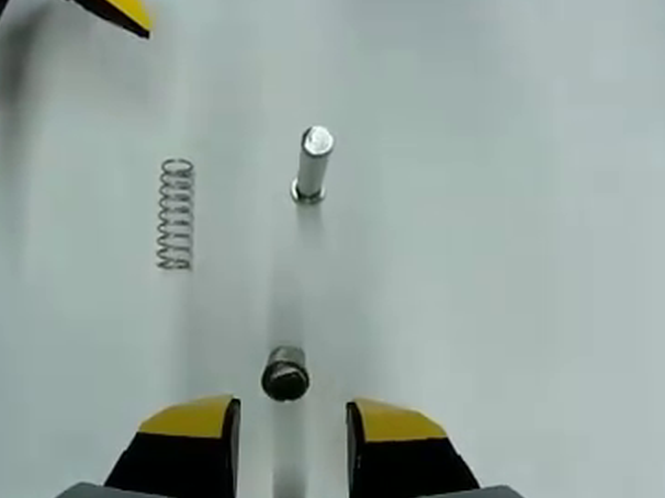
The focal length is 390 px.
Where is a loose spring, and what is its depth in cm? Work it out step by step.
Position in the image: (175, 214)
Edges: (173, 269), (178, 158)
Apparent size = √((178 - 173)² + (269 - 158)²) = 111 px
True size ≈ 5.7 cm
Depth = focal length × true size / apparent size = 390 × 5.7 / 111 = 20.0 cm
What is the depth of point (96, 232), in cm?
18.7
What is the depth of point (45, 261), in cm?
18.3
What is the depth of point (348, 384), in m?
0.172
